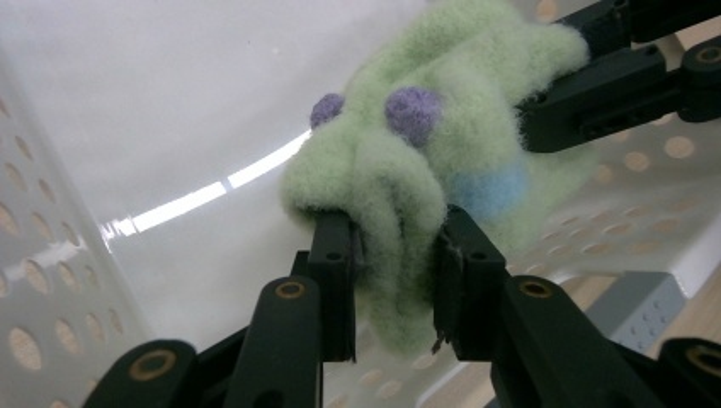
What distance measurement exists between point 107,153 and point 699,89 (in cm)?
18.1

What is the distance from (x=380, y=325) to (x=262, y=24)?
144mm

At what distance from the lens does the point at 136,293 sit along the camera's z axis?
0.432 ft

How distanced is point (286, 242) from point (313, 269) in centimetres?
8.4

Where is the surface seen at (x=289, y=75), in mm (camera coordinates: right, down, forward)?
(-32, -59, 168)

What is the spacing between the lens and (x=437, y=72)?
95 millimetres

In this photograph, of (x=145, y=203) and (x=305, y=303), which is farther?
(x=145, y=203)

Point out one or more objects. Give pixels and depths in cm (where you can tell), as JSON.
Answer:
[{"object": "grey handle plate", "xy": [628, 310]}, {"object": "cloth", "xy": [425, 160], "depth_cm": 9.4}]

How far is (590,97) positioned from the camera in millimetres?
91

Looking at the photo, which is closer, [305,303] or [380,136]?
[305,303]

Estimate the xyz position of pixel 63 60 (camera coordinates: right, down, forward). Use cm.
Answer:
(-11.3, -5.5, 14.0)

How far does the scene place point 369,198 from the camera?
8.7 centimetres

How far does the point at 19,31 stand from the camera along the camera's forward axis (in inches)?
5.39

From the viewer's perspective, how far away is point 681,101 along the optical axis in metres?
0.085

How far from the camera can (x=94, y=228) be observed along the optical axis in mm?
131

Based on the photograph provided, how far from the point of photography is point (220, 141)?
15.3 centimetres

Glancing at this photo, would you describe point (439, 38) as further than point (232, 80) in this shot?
No

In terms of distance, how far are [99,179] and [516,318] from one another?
146 mm
